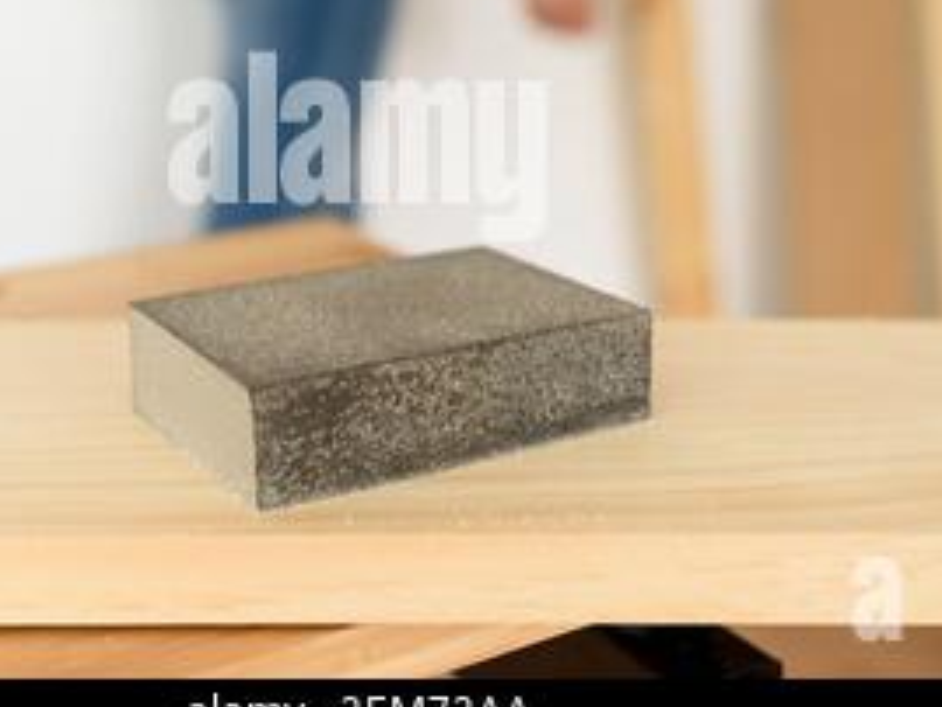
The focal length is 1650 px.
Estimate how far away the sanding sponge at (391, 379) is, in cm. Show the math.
Edges: (135, 412), (653, 324)
Actual size ≈ 20.5 cm
Size in pixels = √((653 - 135)² + (412 - 324)²) = 525 px
Distance from the camera = focal length × actual size / size in pixels = 1650 × 20.5 / 525 = 64.4 cm
